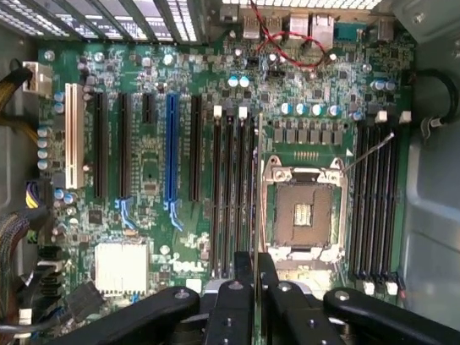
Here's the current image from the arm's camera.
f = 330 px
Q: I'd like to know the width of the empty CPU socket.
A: About 48mm
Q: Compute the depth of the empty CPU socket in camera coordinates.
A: About 293mm
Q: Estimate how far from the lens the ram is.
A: About 137mm
